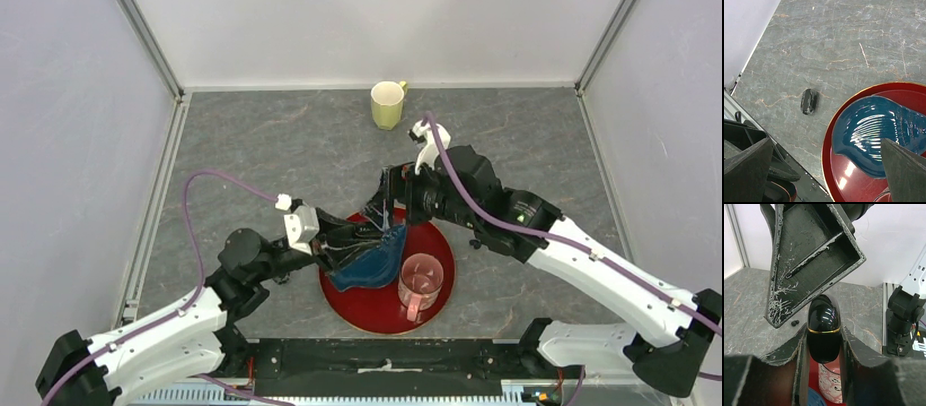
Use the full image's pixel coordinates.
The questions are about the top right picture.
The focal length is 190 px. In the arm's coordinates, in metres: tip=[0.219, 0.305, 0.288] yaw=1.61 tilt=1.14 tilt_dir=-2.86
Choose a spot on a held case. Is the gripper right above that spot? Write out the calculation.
Held case: pixel (775, 199)
Where the gripper would land: (891, 151)
Offset right in the picture ≈ -0.033 m
Offset up in the picture ≈ -0.042 m
Picture right, in the arm's axes = (cos(yaw), sin(yaw)) = (cos(1.61), sin(1.61)) = (-0.039, 0.999)
Picture up, in the arm's axes = (-sin(yaw), cos(yaw)) = (-0.999, -0.039)
Move = offset right × picture right + offset up × picture up = -0.033 × (-0.039, 0.999) + (-0.042) × (-0.999, -0.039) = (0.043, -0.031) m
New position = tip + move = (0.219, 0.305) + (0.043, -0.031) = (0.262, 0.274) m
Length of the move = √(0.043² + (-0.031)²) = 0.053 m
Lined up (within 0.02 m)? 0.053 ≥ 0.02, so no
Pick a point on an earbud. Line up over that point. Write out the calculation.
Earbud: pixel (808, 101)
Where the gripper would land: (891, 151)
Offset right in the picture ≈ -0.183 m
Offset up in the picture ≈ 0.126 m
Picture right, in the arm's axes = (cos(yaw), sin(yaw)) = (cos(1.61), sin(1.61)) = (-0.039, 0.999)
Picture up, in the arm's axes = (-sin(yaw), cos(yaw)) = (-0.999, -0.039)
Move = offset right × picture right + offset up × picture up = -0.183 × (-0.039, 0.999) + 0.126 × (-0.999, -0.039) = (-0.119, -0.188) m
New position = tip + move = (0.219, 0.305) + (-0.119, -0.188) = (0.100, 0.117) m
Length of the move = √((-0.119)² + (-0.188)²) = 0.222 m
Already lined up (within 0.02 m)? 0.222 ≥ 0.02, so no
